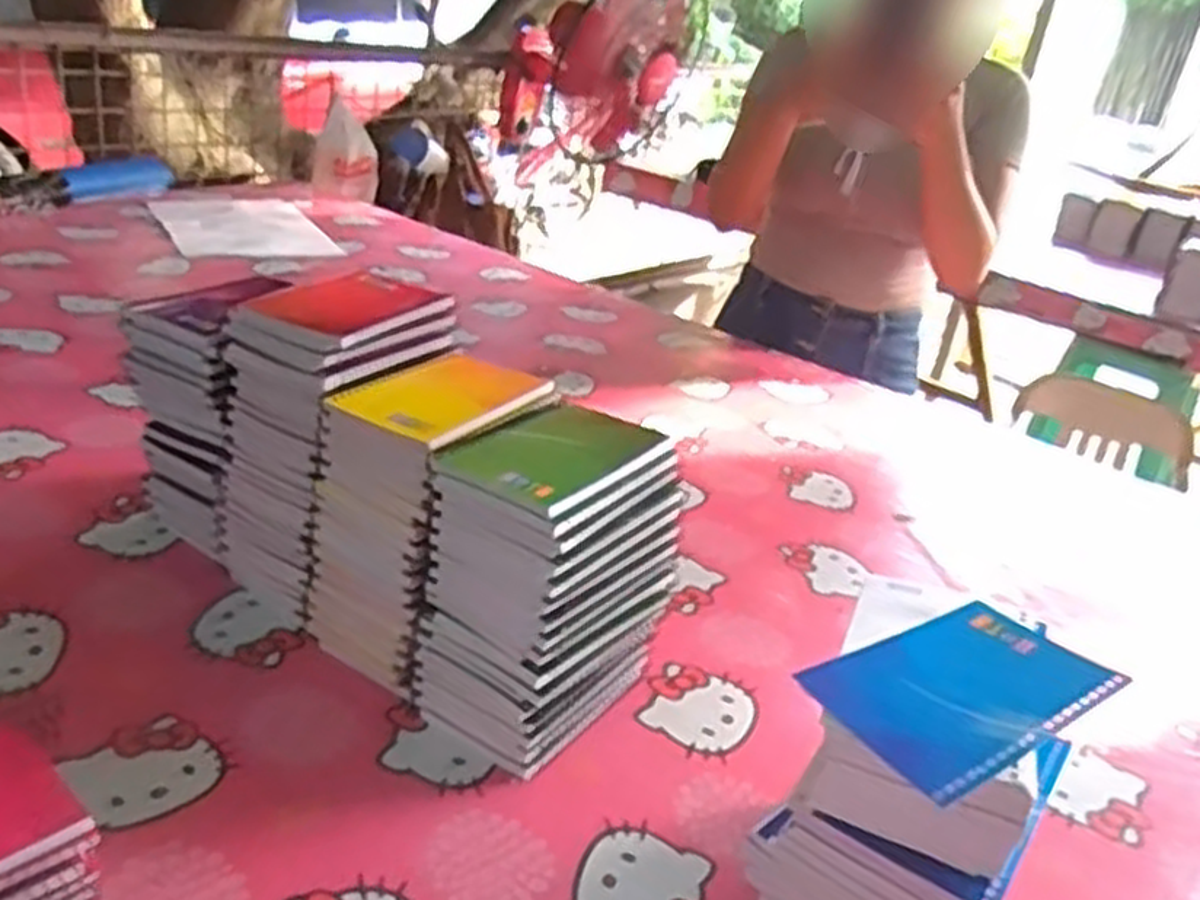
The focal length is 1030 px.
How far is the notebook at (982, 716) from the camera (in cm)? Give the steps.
Edges: (795, 676), (1130, 680)
True span ~ 14.3 cm
Span in the image = sqrt((1130 - 795)**2 + (680 - 676)**2) = 335 px
Distance = focal length * true span / span in the image = 1030 * 14.3 / 335 = 44.0 cm
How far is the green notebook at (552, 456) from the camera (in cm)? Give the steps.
Edges: (434, 468), (672, 443)
True span ~ 13.9 cm
Span in the image = sqrt((672 - 434)**2 + (468 - 443)**2) = 239 px
Distance = focal length * true span / span in the image = 1030 * 13.9 / 239 = 59.9 cm
